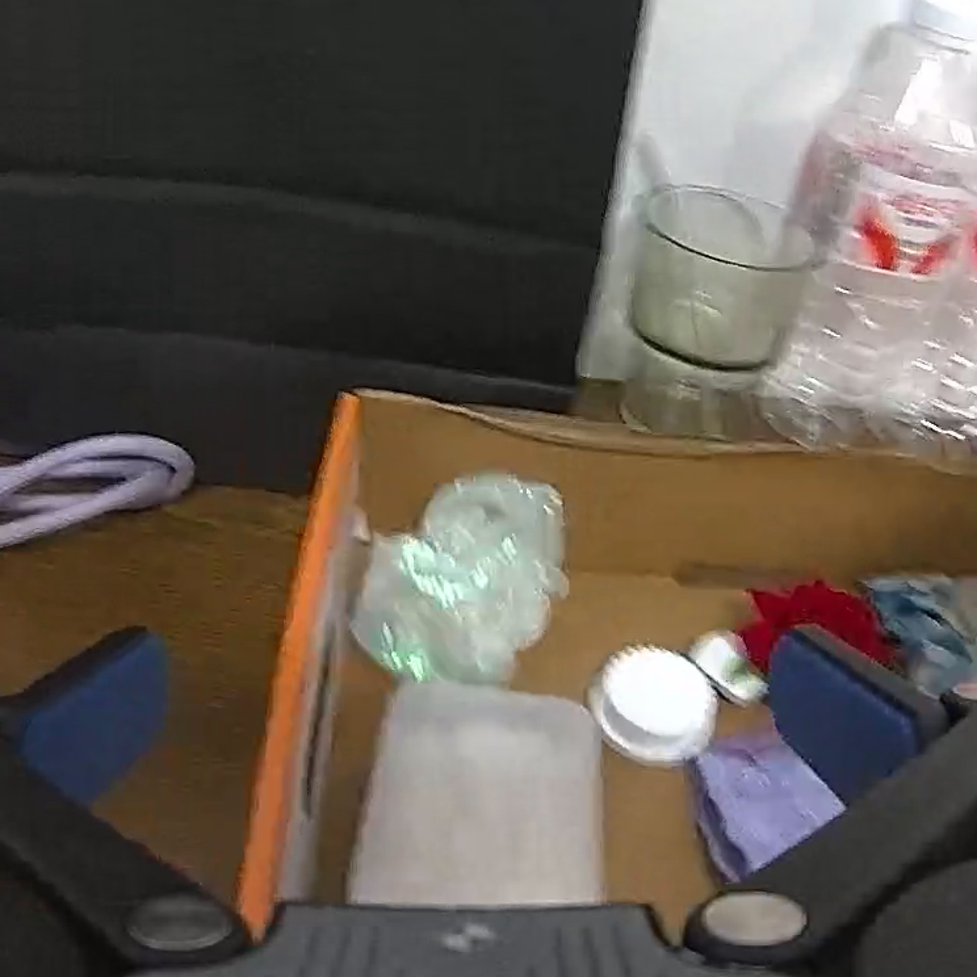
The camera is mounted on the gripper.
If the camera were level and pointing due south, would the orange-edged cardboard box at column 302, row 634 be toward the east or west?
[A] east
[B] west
A

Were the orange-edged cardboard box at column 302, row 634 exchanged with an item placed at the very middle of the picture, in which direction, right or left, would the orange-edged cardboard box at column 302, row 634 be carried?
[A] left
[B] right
B

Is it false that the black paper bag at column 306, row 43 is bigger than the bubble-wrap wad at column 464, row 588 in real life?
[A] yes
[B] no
B

